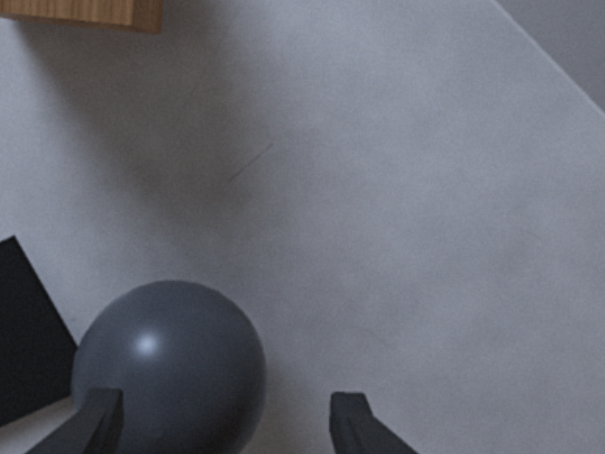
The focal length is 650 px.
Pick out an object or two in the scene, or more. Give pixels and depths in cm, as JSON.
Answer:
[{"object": "ball", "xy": [175, 379], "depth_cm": 18.9}]

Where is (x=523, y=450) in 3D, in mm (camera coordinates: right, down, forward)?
(87, 88, 275)

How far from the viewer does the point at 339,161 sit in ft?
0.79

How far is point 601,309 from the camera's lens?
0.860 ft

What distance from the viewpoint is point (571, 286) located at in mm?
259

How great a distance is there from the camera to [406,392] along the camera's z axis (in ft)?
0.87

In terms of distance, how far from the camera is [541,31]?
1083mm

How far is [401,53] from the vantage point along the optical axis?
0.764 feet

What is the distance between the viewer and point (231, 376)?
0.20 meters

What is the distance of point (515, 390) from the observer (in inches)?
10.55
